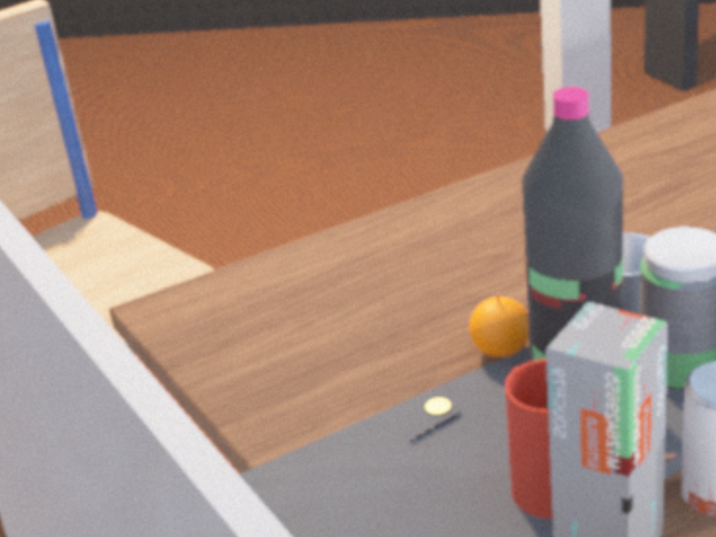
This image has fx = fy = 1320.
> i need the depth for the box at x=607, y=440
A. 176.0 centimetres
B. 96.3 centimetres
B
> In the actual world, pixel x=703, y=401 is how far from the box at x=607, y=440?
A. 19.9 centimetres
B. 6.5 centimetres
C. 11.3 centimetres
D. 3.7 centimetres
C
> Kindly provide the distance between pixel x=625, y=289 and pixel x=625, y=360.
A. 19.4 centimetres
B. 10.2 centimetres
C. 69.7 centimetres
D. 36.8 centimetres
D
> Pixel x=597, y=153 or pixel x=510, y=317: which one is nearer the camera?
A. pixel x=597, y=153
B. pixel x=510, y=317
A
> Report the depth value at pixel x=625, y=360.
A. 93.0 centimetres
B. 44.1 centimetres
C. 196.1 centimetres
A
> How far into the scene is pixel x=703, y=401, counting from the camera?
A. 145.1 centimetres
B. 102.8 centimetres
C. 72.9 centimetres
D. 51.6 centimetres
B
> Please estimate how far pixel x=597, y=153 lies from pixel x=352, y=284.
A. 44.0 centimetres
B. 13.6 centimetres
C. 24.5 centimetres
D. 7.6 centimetres
A
> Looking at this photo, what's the depth of pixel x=523, y=377?
A. 111.0 centimetres
B. 347.0 centimetres
C. 62.8 centimetres
D. 196.3 centimetres
A
